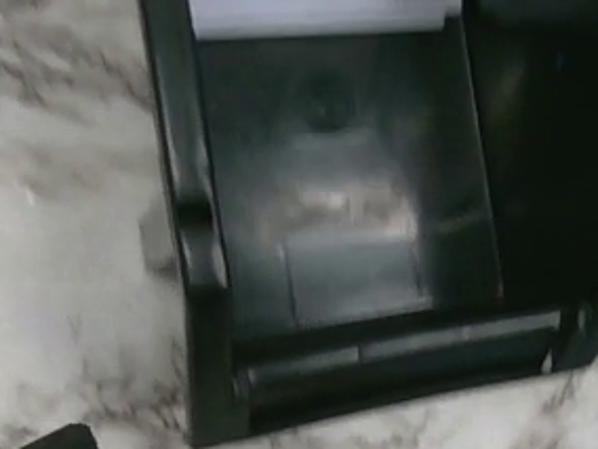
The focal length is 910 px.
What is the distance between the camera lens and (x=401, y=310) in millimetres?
282

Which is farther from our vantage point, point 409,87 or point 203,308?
point 409,87

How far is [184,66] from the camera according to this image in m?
0.195

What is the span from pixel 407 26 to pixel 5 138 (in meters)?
0.122

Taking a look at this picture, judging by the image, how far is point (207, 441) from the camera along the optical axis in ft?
0.759

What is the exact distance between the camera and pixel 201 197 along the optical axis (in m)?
0.193

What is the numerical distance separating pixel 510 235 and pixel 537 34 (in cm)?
6.2

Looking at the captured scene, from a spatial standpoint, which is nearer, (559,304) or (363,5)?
(559,304)

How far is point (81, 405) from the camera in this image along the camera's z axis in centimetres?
25.9

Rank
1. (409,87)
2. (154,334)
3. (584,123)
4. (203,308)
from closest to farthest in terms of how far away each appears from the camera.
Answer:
(203,308) < (584,123) < (154,334) < (409,87)

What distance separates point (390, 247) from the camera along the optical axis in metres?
0.284

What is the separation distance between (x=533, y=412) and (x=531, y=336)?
0.186 ft

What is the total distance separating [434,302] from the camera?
28.5 centimetres

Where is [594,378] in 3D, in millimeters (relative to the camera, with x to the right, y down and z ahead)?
(101, 52, 298)

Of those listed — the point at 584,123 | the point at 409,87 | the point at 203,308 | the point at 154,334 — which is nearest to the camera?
the point at 203,308

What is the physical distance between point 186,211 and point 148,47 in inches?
1.34

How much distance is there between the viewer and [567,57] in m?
0.243

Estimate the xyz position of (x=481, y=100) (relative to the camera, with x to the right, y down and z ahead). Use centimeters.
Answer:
(5.9, -3.9, 29.4)

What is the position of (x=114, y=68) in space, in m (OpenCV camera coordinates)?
(-0.051, -0.043, 0.271)

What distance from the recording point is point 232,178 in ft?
0.901

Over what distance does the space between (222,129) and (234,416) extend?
3.53 inches

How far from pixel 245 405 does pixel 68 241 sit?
0.074 meters
